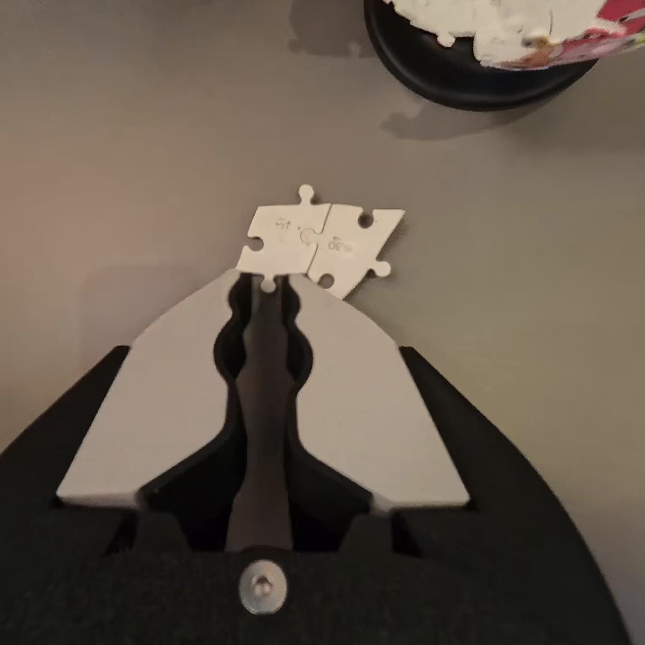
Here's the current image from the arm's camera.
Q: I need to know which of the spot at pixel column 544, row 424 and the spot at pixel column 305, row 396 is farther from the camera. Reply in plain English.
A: When the spot at pixel column 544, row 424 and the spot at pixel column 305, row 396 are compared by camera distance, the farther is the spot at pixel column 544, row 424.
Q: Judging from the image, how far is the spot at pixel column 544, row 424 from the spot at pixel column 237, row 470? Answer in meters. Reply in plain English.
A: Measured point to point, the spot at pixel column 544, row 424 and the spot at pixel column 237, row 470 are 0.11 metres apart.
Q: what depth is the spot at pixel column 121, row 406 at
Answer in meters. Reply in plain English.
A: The camera is separated from the spot at pixel column 121, row 406 by 0.07 metres.
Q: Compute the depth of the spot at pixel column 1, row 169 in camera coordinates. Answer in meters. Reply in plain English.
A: The spot at pixel column 1, row 169 is at a depth of 0.15 metres.
